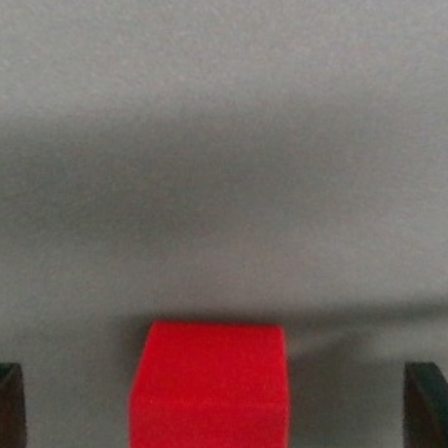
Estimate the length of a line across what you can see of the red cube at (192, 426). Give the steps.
Real size ≈ 3.3 cm
Edges: (128, 425), (287, 429)
Apparent size = sqrt((287 - 128)^2 + (429 - 425)^2) = 159 px
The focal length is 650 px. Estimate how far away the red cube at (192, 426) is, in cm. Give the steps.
Distance from the camera = focal length * real size / apparent size = 650 * 3.3 / 159 = 13.5 cm
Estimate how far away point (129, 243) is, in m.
0.16
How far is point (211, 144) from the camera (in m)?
0.16
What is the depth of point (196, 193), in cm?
16.2
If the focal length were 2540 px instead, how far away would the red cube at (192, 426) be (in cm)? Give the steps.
Distance from the camera = focal length * real size / apparent size = 2540 * 3.3 / 159 = 52.7 cm
